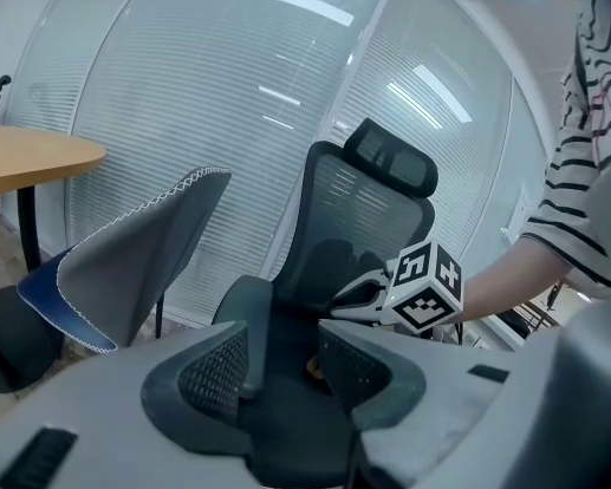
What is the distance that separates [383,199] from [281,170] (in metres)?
0.371

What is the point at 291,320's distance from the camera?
572mm

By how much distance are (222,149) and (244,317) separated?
0.565m

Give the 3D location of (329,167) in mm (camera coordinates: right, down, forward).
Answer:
(76, -239, 524)

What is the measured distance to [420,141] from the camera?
2.121 feet

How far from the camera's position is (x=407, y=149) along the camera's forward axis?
0.552 meters

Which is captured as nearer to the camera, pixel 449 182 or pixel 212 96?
pixel 212 96

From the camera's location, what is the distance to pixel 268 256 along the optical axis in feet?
2.327

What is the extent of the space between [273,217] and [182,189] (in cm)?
49.7

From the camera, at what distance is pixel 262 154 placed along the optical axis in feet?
1.886

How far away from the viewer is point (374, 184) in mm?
567

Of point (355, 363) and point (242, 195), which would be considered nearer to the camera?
point (355, 363)

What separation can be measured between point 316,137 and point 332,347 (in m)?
0.660

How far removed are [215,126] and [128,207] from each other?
0.493 m

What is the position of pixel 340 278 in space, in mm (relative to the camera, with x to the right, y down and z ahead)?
(115, 109, 572)

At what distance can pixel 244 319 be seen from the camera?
10.00 inches

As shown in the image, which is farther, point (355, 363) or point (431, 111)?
point (431, 111)

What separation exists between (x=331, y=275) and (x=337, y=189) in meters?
0.272

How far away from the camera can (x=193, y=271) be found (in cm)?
68.9

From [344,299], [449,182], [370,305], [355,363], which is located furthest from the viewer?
[449,182]

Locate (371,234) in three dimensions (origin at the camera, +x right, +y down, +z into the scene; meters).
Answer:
(0.220, -0.032, 0.580)

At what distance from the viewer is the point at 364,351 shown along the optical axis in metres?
0.076

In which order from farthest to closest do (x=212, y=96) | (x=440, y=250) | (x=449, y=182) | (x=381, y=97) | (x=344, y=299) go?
1. (x=449, y=182)
2. (x=381, y=97)
3. (x=212, y=96)
4. (x=344, y=299)
5. (x=440, y=250)
